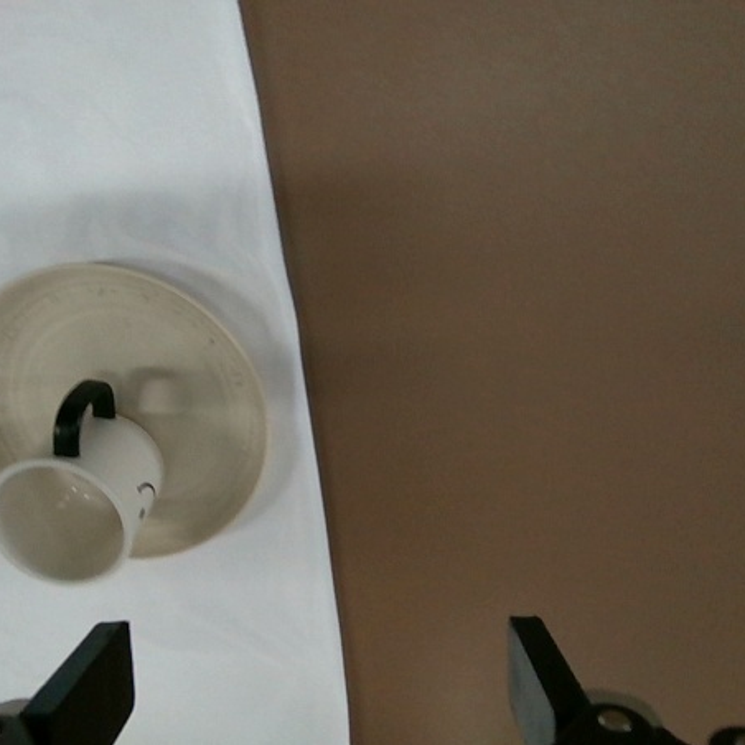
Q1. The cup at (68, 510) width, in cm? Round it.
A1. Around 8 cm

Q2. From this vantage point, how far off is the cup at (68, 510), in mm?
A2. Around 484 mm

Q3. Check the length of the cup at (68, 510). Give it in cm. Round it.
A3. Around 12 cm

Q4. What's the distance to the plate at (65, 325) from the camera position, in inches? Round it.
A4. Around 17 in

